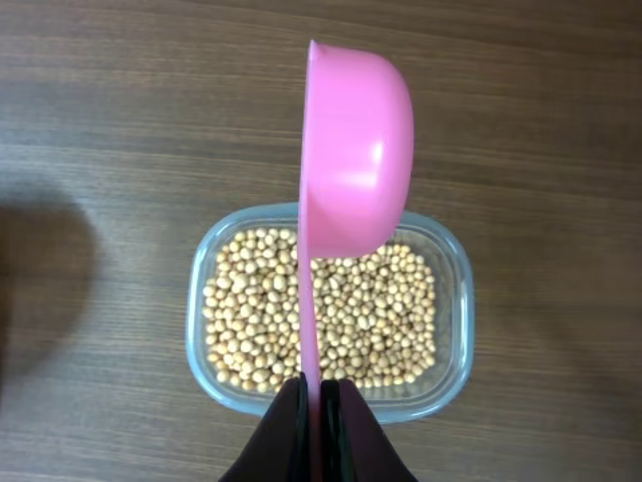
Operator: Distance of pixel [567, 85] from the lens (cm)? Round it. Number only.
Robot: 34
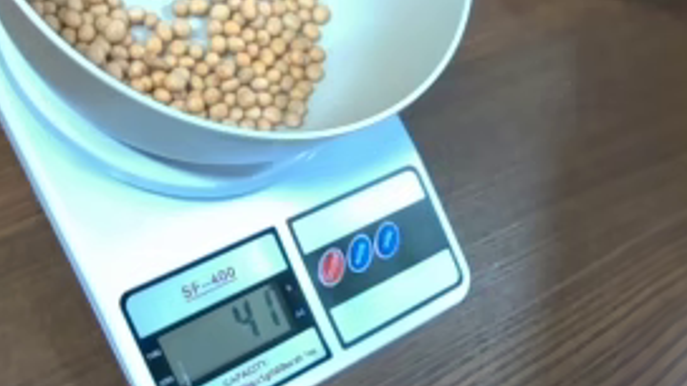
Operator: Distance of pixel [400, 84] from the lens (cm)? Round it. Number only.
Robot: 27
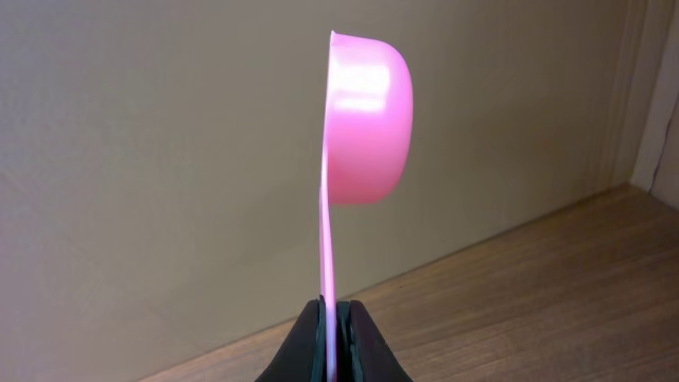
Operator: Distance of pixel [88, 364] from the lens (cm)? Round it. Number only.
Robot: 55
